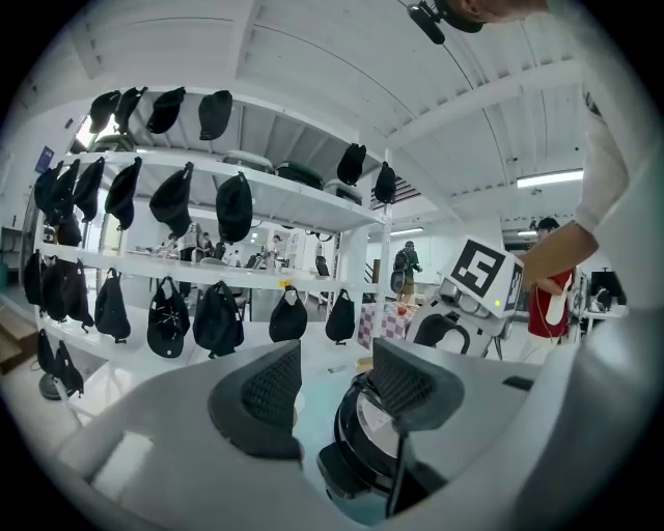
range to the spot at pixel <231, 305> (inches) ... 18.9
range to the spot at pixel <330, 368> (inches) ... 24.5
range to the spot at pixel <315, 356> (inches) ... 28.5
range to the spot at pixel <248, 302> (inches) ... 54.6
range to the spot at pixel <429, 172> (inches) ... 87.5
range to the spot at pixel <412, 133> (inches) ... 55.1
